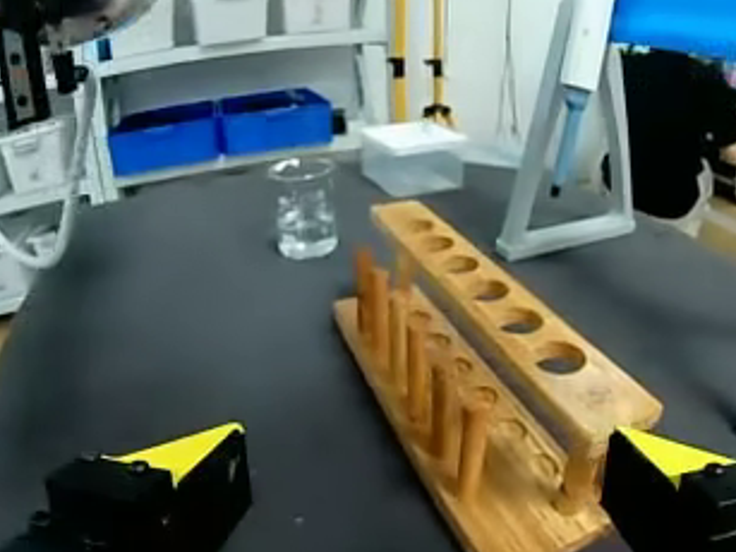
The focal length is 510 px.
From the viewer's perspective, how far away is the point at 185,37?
1.662 metres

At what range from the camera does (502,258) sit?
457mm

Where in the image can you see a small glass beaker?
(303,205)

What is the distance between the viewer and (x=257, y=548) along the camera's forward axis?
8.25 inches

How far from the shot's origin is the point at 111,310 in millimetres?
412

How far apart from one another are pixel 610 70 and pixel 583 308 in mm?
221

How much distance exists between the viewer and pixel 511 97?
259.3 centimetres

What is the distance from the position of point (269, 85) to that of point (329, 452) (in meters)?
2.273

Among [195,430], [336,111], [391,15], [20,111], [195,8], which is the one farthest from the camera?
[336,111]

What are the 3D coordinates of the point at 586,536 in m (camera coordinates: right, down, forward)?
(0.091, 0.115, 0.184)

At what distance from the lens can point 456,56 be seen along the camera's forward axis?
7.896 ft

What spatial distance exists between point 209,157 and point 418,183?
131.9 centimetres

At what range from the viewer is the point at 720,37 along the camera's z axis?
238mm

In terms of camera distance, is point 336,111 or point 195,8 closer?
point 195,8

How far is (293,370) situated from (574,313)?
0.698 feet

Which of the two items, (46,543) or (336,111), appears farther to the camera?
(336,111)

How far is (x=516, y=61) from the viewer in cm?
250.5

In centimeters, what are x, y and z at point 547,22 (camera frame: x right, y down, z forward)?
(98.0, -142.5, 245.8)
